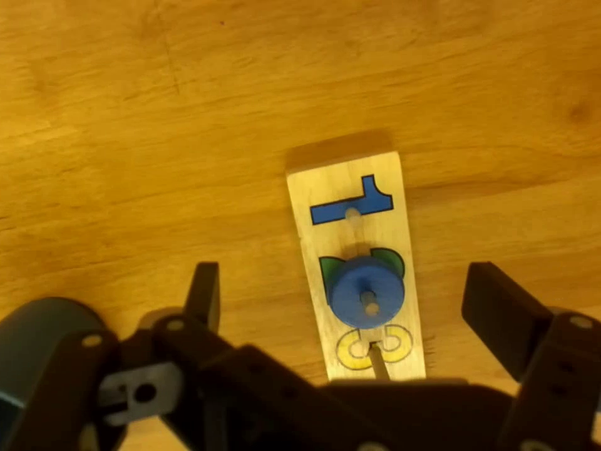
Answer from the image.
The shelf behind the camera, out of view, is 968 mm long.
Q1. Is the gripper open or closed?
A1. The gripper is open.

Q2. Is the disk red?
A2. No, the disk is blue.

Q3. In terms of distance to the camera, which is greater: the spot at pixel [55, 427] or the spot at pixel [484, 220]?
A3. the spot at pixel [484, 220]

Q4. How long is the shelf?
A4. 968 mm

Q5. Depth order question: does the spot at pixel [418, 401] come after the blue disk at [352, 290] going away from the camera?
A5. no

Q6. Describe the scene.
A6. A light wooden board with painted numbers and upright pegs sits on a wooden surface, with a blue disk on its middle peg. Dark gripper fingers reach in from the bottom left and right. A dark rounded object is partly visible at the lower left.

